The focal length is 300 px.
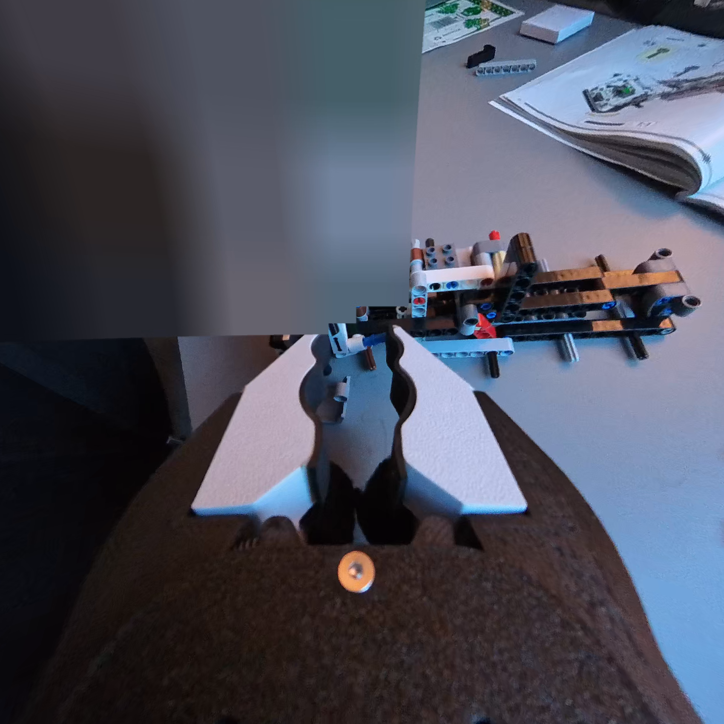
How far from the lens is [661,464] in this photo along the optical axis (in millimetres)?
137

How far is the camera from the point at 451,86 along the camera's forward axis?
311mm

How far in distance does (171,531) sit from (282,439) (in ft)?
0.09

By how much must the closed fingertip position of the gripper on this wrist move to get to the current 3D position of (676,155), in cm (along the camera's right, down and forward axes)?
(20.3, -11.8, 4.3)

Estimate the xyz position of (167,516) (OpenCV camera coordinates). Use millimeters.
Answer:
(-39, 31, 61)

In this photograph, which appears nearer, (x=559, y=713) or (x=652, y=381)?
(x=559, y=713)

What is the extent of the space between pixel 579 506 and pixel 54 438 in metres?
0.22

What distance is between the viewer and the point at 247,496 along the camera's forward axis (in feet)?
0.21

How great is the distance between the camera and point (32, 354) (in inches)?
6.37

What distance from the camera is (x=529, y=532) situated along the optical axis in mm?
59

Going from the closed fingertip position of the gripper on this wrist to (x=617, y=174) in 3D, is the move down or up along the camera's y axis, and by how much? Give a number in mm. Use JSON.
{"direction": "up", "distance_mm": 121}

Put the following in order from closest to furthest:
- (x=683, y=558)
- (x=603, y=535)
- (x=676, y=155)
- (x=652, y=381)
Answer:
(x=603, y=535) < (x=683, y=558) < (x=652, y=381) < (x=676, y=155)

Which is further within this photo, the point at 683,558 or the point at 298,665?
the point at 683,558

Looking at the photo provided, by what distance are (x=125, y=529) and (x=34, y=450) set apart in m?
0.14

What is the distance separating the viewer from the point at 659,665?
4.3 centimetres

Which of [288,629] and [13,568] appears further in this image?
[13,568]

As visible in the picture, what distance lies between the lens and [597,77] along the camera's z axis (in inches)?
10.72

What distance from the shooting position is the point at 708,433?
0.458 ft

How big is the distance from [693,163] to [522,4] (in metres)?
0.36

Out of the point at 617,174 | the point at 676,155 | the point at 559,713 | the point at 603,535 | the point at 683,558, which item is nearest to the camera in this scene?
the point at 559,713

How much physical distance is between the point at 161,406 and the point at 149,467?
4.6 centimetres

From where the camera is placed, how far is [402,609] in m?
0.04

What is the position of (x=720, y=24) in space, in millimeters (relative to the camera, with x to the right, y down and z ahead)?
(311, -293, 264)

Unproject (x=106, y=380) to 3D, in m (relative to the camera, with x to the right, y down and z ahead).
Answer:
(-0.156, 0.011, 0.185)

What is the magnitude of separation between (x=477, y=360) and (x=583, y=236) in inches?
4.67

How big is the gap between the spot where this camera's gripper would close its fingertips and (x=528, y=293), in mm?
96

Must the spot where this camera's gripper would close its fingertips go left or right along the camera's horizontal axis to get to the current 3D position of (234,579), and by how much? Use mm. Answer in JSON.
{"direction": "left", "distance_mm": 20}
